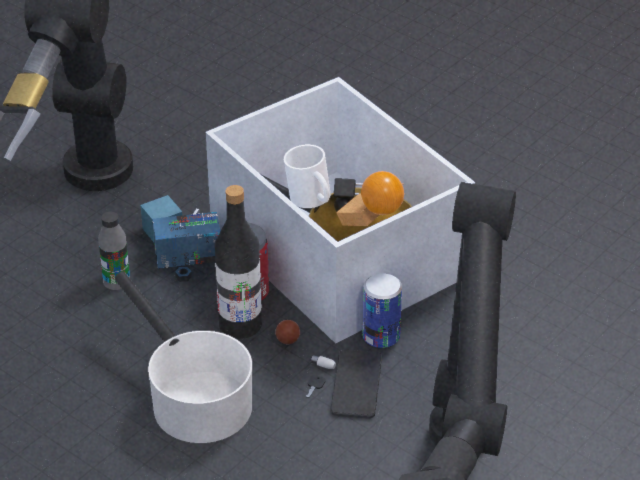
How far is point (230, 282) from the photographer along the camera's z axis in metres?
2.787

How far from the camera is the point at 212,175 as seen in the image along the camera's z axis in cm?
301.6

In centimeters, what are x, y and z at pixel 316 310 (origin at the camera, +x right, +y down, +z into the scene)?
(-0.6, 12.4, 287.3)

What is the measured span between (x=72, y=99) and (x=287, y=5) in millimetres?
796

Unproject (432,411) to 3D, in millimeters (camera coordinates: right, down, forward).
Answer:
(185, 282, 2689)

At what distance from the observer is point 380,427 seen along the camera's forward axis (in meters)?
2.706

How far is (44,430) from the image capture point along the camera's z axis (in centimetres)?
270.1

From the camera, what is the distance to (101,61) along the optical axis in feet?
9.958

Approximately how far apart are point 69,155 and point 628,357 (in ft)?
3.803

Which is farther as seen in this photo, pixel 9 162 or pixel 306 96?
pixel 9 162

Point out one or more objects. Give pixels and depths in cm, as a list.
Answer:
- bottle (112, 250): 290.8 cm
- box (185, 239): 298.0 cm

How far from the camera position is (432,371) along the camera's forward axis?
2.807 meters

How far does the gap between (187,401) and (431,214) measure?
54.7cm

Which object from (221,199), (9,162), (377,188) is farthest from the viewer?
(9,162)

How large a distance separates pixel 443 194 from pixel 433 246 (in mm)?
106

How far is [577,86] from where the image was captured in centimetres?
346.4

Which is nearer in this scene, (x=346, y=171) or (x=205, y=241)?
(x=205, y=241)

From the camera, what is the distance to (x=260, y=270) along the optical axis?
2892 millimetres
